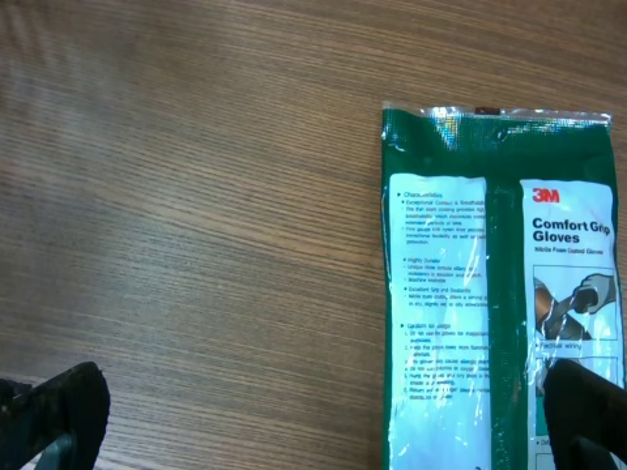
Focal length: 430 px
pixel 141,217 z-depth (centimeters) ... 23.5
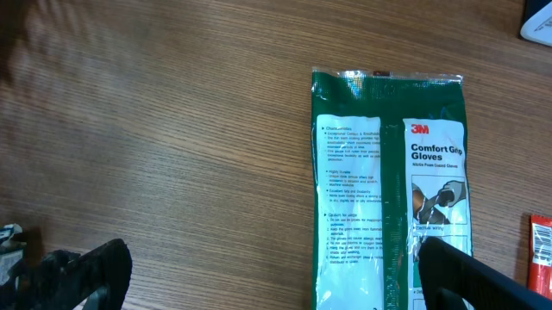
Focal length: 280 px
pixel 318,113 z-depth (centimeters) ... 23.5
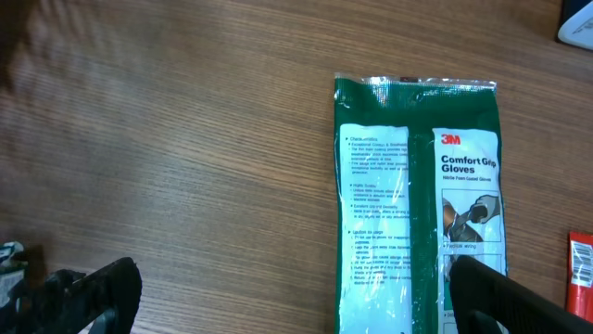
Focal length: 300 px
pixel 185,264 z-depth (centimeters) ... 22.3
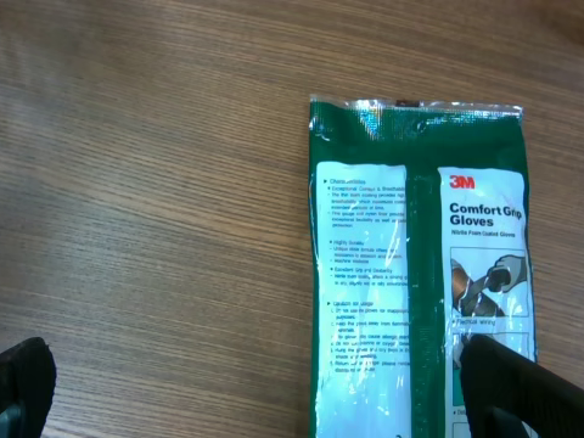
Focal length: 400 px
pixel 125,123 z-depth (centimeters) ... 23.2
